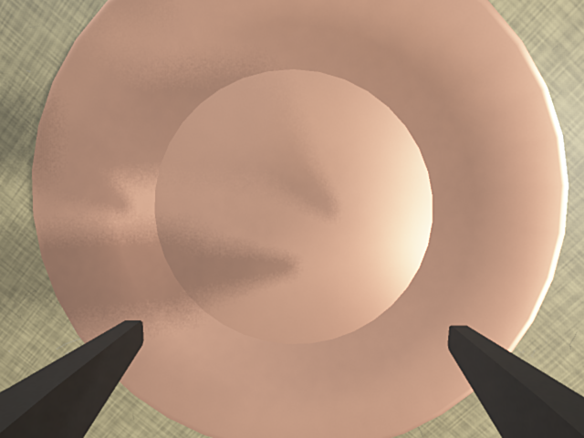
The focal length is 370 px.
**Question:** what depth is the plate near 299,203 at
Answer in inches. Return JSON.
**Answer:** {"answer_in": 8.1}

**Question:** Give the depth of point 54,46 relative to the camera. Answer in inches. Return JSON.
**Answer:** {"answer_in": 8.0}

**Question:** Give me the range from the camera to point 94,158. Answer in inches. Return JSON.
**Answer:** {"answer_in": 7.8}

**Question:** I need to know if point 24,259 is closer than 20 inches to the camera. Return JSON.
**Answer:** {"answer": true}

